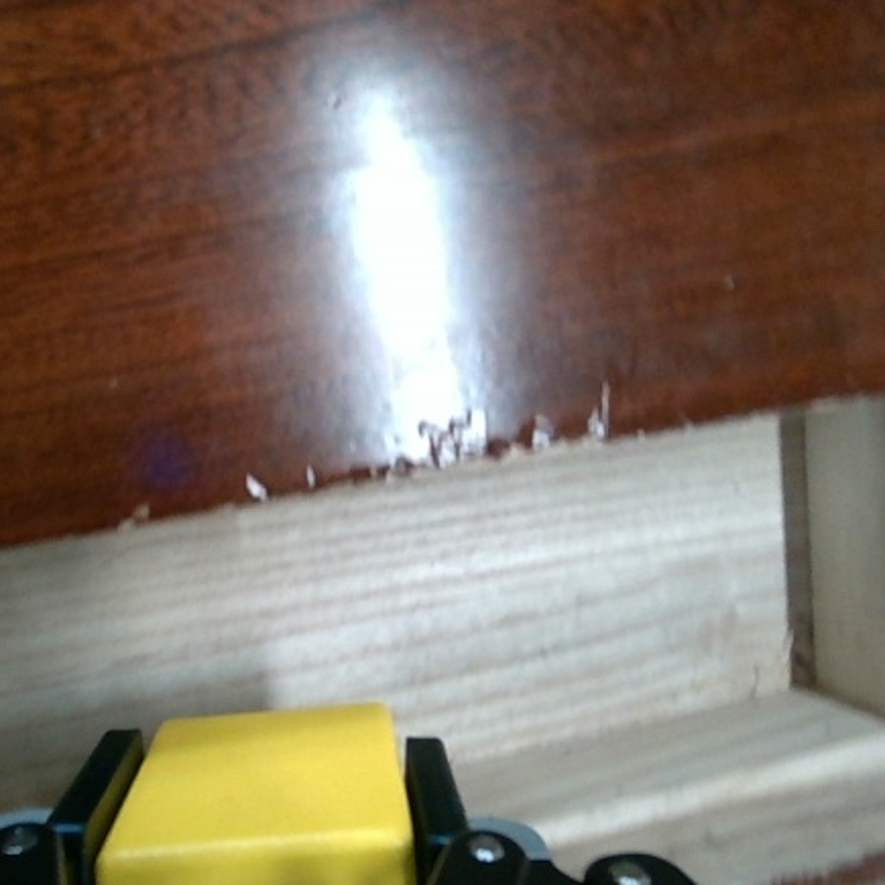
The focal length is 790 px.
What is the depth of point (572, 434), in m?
0.154
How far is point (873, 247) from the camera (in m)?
0.163
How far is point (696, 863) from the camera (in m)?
0.207
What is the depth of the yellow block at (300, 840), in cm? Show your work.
Real size ≈ 4.8 cm
Edges: (106, 840), (414, 840)
Apparent size = 414 - 106 = 308 px
Distance = focal length * real size / apparent size = 790 * 4.8 / 308 = 12.3 cm
